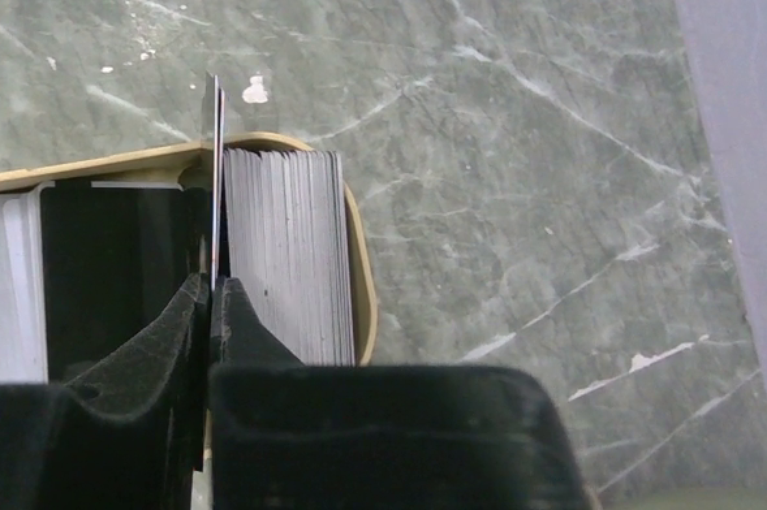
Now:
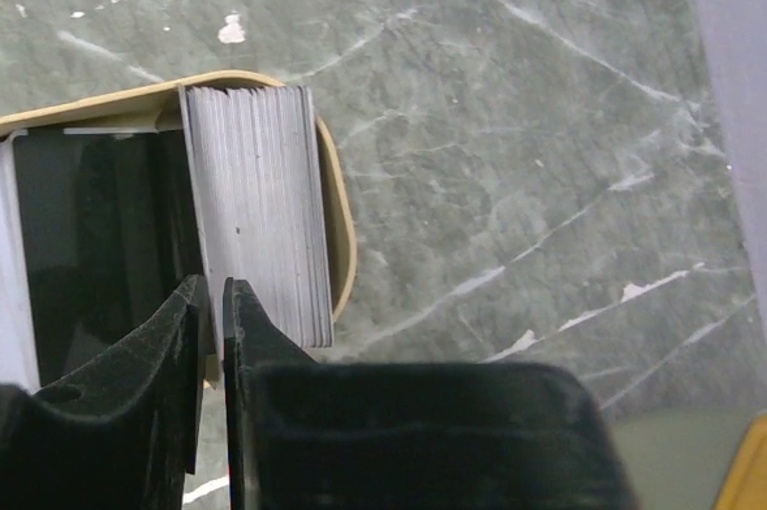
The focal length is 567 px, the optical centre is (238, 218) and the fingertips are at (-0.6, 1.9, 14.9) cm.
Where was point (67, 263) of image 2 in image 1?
[86, 318]
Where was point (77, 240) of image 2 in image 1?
[98, 294]
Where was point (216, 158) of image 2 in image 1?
[247, 219]
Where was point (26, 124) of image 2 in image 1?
[54, 176]
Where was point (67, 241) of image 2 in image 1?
[87, 295]
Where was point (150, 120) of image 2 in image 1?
[174, 176]
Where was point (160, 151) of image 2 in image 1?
[185, 207]
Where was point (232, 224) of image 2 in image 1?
[260, 286]
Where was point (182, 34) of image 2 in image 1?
[207, 92]
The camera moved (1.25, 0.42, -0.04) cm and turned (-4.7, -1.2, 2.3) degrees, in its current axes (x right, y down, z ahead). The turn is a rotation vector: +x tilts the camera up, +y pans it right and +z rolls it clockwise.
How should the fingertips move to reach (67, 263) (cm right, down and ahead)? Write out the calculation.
Same point in image 1: (86, 318)
Lens distortion: small
Without the rotation = (86, 318) rotated by (4.7, 1.2, -2.3) degrees = (103, 276)
Disparity in x = 103 − 67 = 36 px
Pixels from centre = 103 − 238 = -135 px
Depth = (focal length × move right − pixels from centre × move ahead) / disparity = (567 × 1.25 − (-135) × (-0.04)) / 36 = (708.75 − 5.4) / 36 = 703.35 / 36 = 19.5 cm
Right of the camera = (x − centre x) × depth / focal length = (67 − 238) × 19.5 / 567 = -5.9 cm
Down from the camera = (y − centre y) × depth / focal length = (263 − 218) × 19.5 / 567 = 1.5 cm
Offset = (right, down, depth) − fingertips = (-5.9, 1.5, 19.5) − (-0.6, 1.9, 14.9) = (-5.3, -0.4, 4.6) cm
Between the fingers? no
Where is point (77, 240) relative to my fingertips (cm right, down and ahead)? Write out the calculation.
Same point in image 1: (98, 294)
Lens distortion: small
Without the rotation = (98, 294) rotated by (4.7, 1.2, -2.3) degrees = (114, 252)
Disparity in x = 114 − 77 = 37 px
Pixels from centre = 114 − 238 = -124 px
Depth = (focal length × move right − pixels from centre × move ahead) / disparity = (567 × 1.25 − (-124) × (-0.04)) / 37 = (708.75 − 4.96) / 37 = 703.79 / 37 = 19.0 cm
Right of the camera = (x − centre x) × depth / focal length = (77 − 238) × 19.0 / 567 = -5.4 cm
Down from the camera = (y − centre y) × depth / focal length = (240 − 218) × 19.0 / 567 = 0.7 cm
Offset = (right, down, depth) − fingertips = (-5.4, 0.7, 19.0) − (-0.6, 1.9, 14.9) = (-4.8, -1.2, 4.1) cm
Between the fingers? no
